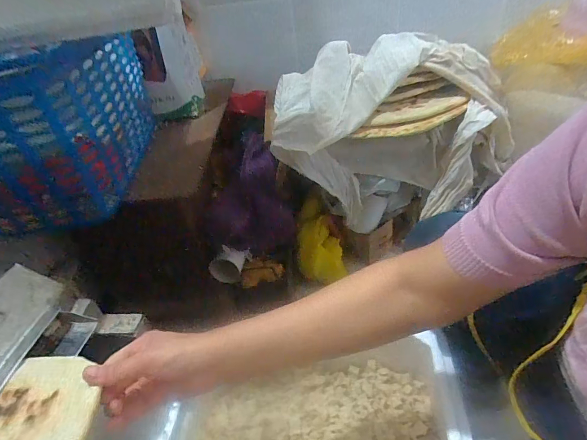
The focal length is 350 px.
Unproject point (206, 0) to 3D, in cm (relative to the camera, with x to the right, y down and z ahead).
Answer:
(-23.9, -60.8, 96.2)

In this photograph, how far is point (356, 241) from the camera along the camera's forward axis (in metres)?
1.075

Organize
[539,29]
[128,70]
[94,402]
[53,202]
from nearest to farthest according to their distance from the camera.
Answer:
[94,402] < [53,202] < [128,70] < [539,29]

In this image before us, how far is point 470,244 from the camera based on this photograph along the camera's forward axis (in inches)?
11.88

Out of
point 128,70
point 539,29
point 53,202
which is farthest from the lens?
point 539,29

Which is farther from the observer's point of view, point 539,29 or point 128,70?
point 539,29

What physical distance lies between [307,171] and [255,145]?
0.230 meters

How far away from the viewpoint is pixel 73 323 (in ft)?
1.406

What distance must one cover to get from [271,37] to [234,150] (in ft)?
1.887

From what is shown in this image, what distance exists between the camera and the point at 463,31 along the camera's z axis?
3.496ft

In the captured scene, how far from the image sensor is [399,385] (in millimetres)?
614

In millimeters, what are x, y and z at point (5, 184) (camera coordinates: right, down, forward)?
(-395, -49, 487)

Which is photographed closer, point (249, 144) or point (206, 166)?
point (206, 166)

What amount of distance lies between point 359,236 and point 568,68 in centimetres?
64.5

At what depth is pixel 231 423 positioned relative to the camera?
56.3 centimetres

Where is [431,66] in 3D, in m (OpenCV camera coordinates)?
(0.310, -0.343, 0.764)

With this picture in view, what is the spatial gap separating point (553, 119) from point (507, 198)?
27.71 inches

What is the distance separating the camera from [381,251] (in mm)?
1104

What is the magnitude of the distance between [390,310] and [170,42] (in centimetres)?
74.1

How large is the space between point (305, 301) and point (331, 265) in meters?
0.719

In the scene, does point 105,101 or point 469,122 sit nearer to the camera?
point 105,101

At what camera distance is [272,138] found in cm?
78.0

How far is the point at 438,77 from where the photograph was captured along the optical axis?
77.9 cm
